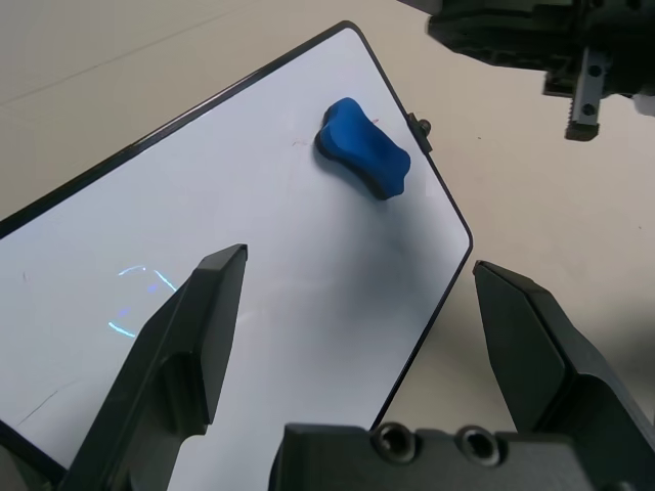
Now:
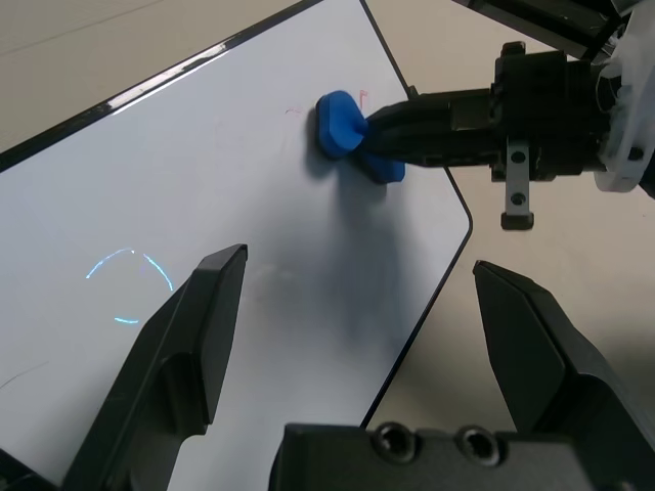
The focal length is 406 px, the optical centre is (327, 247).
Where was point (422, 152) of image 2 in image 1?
moved
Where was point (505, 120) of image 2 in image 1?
moved
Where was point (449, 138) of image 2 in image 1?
moved
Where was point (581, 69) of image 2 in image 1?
moved
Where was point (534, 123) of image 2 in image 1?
moved
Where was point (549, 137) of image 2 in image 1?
moved
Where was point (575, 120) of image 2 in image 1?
moved
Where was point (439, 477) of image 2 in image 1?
on the gripper
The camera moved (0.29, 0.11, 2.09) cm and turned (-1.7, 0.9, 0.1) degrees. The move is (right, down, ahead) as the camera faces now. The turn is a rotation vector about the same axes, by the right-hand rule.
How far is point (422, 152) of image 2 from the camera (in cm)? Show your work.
Match in image 1: it moved, so can't triangulate
Estimated depth ≈ 23.1 cm
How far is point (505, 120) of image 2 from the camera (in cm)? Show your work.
Match in image 1: it moved, so can't triangulate
Estimated depth ≈ 19.9 cm
